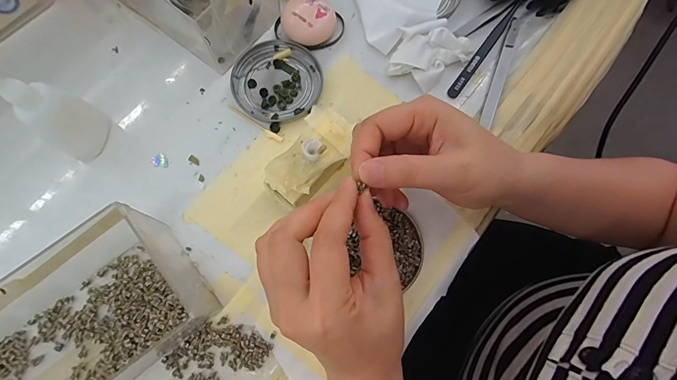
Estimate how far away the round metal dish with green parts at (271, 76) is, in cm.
31.9
